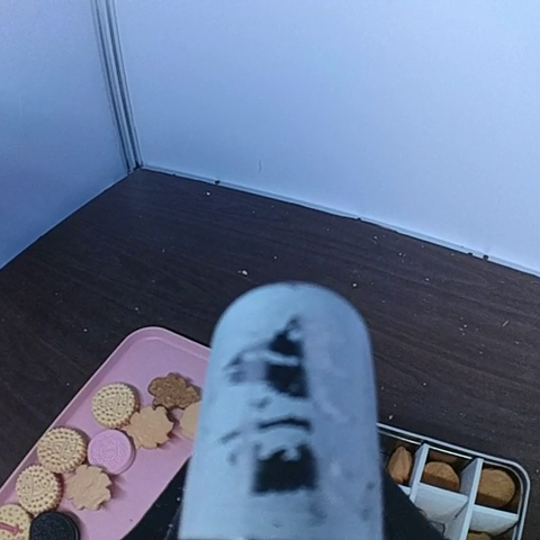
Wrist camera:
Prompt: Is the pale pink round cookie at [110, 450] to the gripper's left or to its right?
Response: Left, judging by the image.

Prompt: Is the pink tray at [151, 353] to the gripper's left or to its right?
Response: Left, judging by the image.

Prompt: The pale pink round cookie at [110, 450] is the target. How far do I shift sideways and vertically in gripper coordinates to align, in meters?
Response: The gripper should go 0.149 m left and 0.180 m down.

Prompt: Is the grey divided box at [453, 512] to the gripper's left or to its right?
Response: Right, judging by the image.

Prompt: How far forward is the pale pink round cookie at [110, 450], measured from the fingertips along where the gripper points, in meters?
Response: Approx. 0.139 m.

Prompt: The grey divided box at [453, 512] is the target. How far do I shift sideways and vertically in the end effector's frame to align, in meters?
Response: In gripper coordinates, pointing the fingers straight at the grey divided box at [453, 512] calls for a shift of 0.132 m right and 0.171 m down.

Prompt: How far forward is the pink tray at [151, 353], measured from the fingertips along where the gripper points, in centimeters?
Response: 25.2 cm forward.

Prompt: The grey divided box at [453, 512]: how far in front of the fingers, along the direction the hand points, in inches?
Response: Roughly 2.7 in ahead of the tips.

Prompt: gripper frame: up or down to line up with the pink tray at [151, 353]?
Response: For pointing at the pink tray at [151, 353], the required vertical shift in the end effector's frame is down.

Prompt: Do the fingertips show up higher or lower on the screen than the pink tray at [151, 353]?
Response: The fingertips are lower in the photo.

